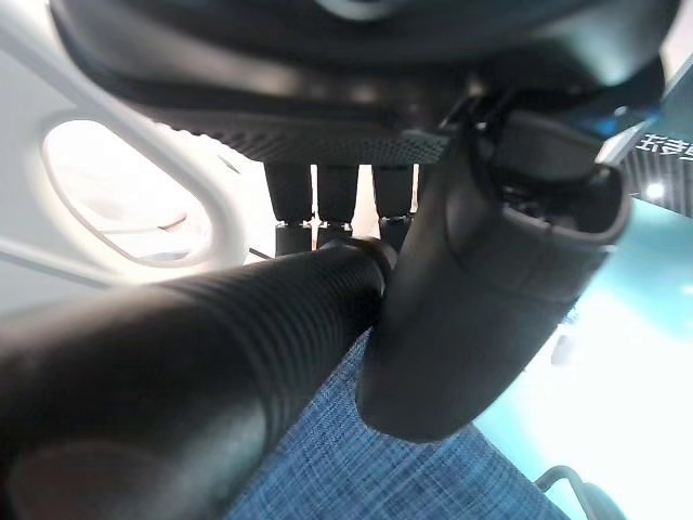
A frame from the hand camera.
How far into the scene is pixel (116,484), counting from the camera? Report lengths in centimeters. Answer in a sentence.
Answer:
The z-distance from the camera to pixel (116,484) is 3 centimeters.
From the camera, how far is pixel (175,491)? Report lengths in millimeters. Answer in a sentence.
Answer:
The camera sees pixel (175,491) at a depth of 38 millimeters.
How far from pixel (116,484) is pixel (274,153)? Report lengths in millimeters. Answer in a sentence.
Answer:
Pixel (274,153) and pixel (116,484) sit about 67 millimeters from each other.
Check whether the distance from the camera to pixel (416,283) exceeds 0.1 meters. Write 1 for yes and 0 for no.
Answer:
0
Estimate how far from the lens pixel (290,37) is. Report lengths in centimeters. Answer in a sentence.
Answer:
Pixel (290,37) sits 4 centimeters from the camera.
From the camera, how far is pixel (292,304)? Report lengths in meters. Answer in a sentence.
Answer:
Along the camera's viewing axis, pixel (292,304) is 0.06 meters out.
